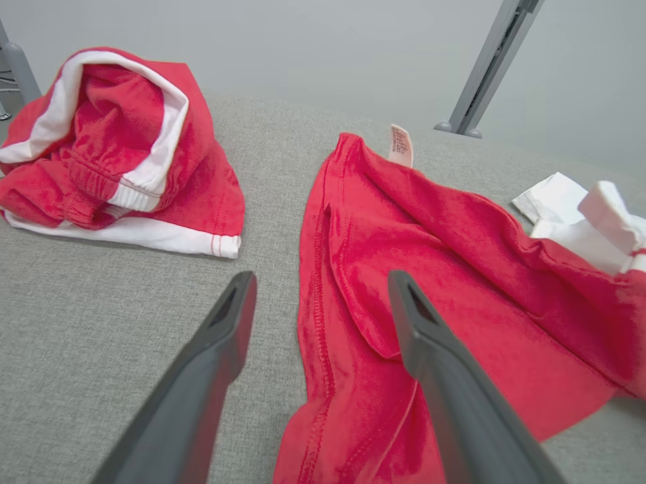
Q: The spot at pixel (50, 333) is less than 300 mm from camera, true?
A) Yes
B) No
A: A
Q: State how much farther from the camera the garment at (472, 269) is than the spot at pixel (33, 420).
A) 82 mm
B) 155 mm
C) 292 mm
D) 551 mm
A: A
Q: Can you tell how far the spot at pixel (120, 290) is from the camera?
A) 790 mm
B) 1581 mm
C) 395 mm
D) 198 mm
A: D
Q: please estimate depth for the spot at pixel (282, 94)
A) 1080 mm
B) 695 mm
A: B
Q: Camera-to-spot at pixel (498, 109) range?
A) 320 mm
B) 149 mm
C) 69 mm
D) 688 mm
A: D
Q: Is the spot at pixel (563, 287) or the spot at pixel (480, 19) the nearer one?
A) the spot at pixel (563, 287)
B) the spot at pixel (480, 19)
A: A
Q: How far is the garment at (472, 269) away from the spot at pixel (563, 287)?
A) 56 mm
B) 35 mm
A: A
